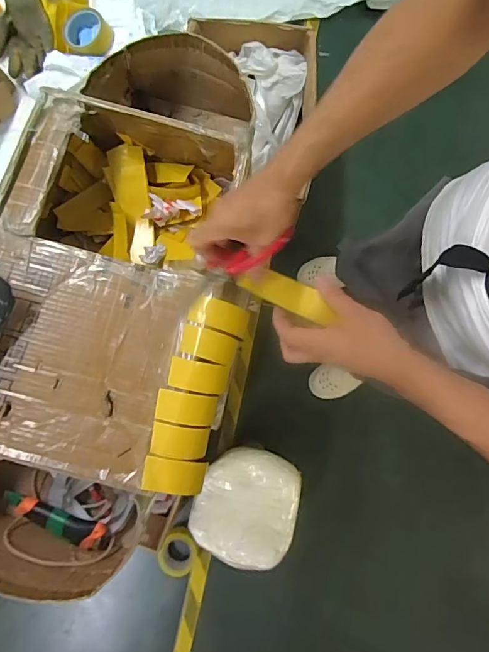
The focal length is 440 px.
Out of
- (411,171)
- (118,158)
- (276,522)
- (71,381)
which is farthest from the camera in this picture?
(411,171)

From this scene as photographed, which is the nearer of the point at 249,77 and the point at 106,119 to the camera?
the point at 106,119

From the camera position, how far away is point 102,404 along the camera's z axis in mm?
561

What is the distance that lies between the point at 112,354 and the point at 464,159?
1243 mm

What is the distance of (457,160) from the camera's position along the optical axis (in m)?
1.29

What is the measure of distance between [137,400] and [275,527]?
78.4cm

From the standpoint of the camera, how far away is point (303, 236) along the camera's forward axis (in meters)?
1.40

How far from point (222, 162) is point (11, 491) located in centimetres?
57.0

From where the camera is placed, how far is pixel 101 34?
34.22 inches

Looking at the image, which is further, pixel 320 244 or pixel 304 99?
pixel 320 244

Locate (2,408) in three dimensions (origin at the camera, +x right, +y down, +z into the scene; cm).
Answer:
(-28.1, 8.9, 55.4)

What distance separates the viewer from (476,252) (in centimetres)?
41.8

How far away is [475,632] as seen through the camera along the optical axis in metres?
1.55

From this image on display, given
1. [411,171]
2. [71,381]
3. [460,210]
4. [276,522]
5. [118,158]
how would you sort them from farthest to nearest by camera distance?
[411,171]
[276,522]
[118,158]
[71,381]
[460,210]

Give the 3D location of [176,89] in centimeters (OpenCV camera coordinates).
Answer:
(-11.8, -41.9, 73.1)

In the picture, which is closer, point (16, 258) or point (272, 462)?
point (16, 258)

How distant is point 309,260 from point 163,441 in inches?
37.62

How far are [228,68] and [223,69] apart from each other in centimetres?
1.0

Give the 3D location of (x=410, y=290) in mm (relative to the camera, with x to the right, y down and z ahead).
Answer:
(245, -58, 638)

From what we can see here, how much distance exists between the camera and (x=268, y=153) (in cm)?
128.9

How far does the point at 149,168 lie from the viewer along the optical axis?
2.336ft

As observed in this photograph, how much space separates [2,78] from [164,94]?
0.40m

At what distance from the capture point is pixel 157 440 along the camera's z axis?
54.4 centimetres
